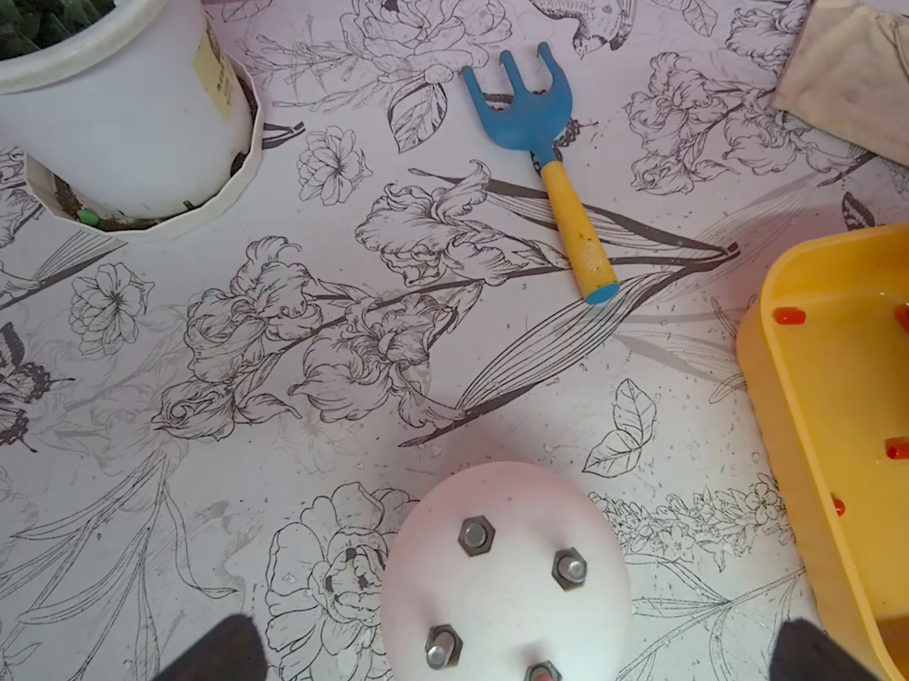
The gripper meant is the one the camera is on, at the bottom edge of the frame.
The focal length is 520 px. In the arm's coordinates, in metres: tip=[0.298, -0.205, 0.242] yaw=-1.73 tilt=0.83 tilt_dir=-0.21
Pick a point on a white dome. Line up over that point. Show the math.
White dome: pixel (516, 598)
Spot straight below the gripper: (504, 605)
Gap right in the picture: about 0.005 m
Gap up in the picture: about 0.002 m
Picture right, in the arm's axes = (cos(yaw), sin(yaw)) = (cos(-1.73), sin(-1.73)) = (-0.159, -0.987)
Picture up, in the arm's axes = (-sin(yaw), cos(yaw)) = (0.987, -0.159)
Move = gap right * picture right + gap up * picture up = 0.005 * (-0.159, -0.987) + 0.002 * (0.987, -0.159) = (0.001, -0.005) m
Target = tip + move = (0.298, -0.205) + (0.001, -0.005) = (0.299, -0.210) m
Length of the move = sqrt(0.001^2 + (-0.005)^2) = 0.005 m
Lined up before moving (within 0.02 m)? 0.005 < 0.02, so yes
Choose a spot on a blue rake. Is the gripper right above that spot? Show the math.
Blue rake: pixel (553, 160)
Spot straight below the gripper: (504, 605)
Gap right in the picture: about 0.036 m
Gap up in the picture: about 0.274 m
Picture right, in the arm's axes = (cos(yaw), sin(yaw)) = (cos(-1.73), sin(-1.73)) = (-0.159, -0.987)
Picture up, in the arm's axes = (-sin(yaw), cos(yaw)) = (0.987, -0.159)
Move = gap right * picture right + gap up * picture up = 0.036 * (-0.159, -0.987) + 0.274 * (0.987, -0.159) = (0.265, -0.079) m
Target = tip + move = (0.298, -0.205) + (0.265, -0.079) = (0.563, -0.284) m
Length of the move = sqrt(0.265^2 + (-0.079)^2) = 0.277 m
Lined up (within 0.02 m)? 0.277 >= 0.02, so no
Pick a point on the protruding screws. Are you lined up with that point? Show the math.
Protruding screws: pixel (476, 536)
Spot straight below the gripper: (504, 605)
Gap right in the picture: about -0.011 m
Gap up in the picture: about 0.024 m
Picture right, in the arm's axes = (cos(yaw), sin(yaw)) = (cos(-1.73), sin(-1.73)) = (-0.159, -0.987)
Picture up, in the arm's axes = (-sin(yaw), cos(yaw)) = (0.987, -0.159)
Move = gap right * picture right + gap up * picture up = -0.011 * (-0.159, -0.987) + 0.024 * (0.987, -0.159) = (0.025, 0.007) m
Target = tip + move = (0.298, -0.205) + (0.025, 0.007) = (0.323, -0.198) m
Length of the move = sqrt(0.025^2 + 0.007^2) = 0.026 m
Lined up (within 0.02 m)? 0.026 >= 0.02, so no
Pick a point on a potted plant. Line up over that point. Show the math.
Potted plant: pixel (105, 97)
Spot straight below the gripper: (504, 605)
Gap right in the picture: about -0.212 m
Gap up in the picture: about 0.229 m
Picture right, in the arm's axes = (cos(yaw), sin(yaw)) = (cos(-1.73), sin(-1.73)) = (-0.159, -0.987)
Picture up, in the arm's axes = (-sin(yaw), cos(yaw)) = (0.987, -0.159)
Move = gap right * picture right + gap up * picture up = -0.212 * (-0.159, -0.987) + 0.229 * (0.987, -0.159) = (0.260, 0.173) m
Target = tip + move = (0.298, -0.205) + (0.260, 0.173) = (0.558, -0.032) m
Length of the move = sqrt(0.260^2 + 0.173^2) = 0.312 m
Lined up before moving (within 0.02 m)? 0.312 >= 0.02, so no
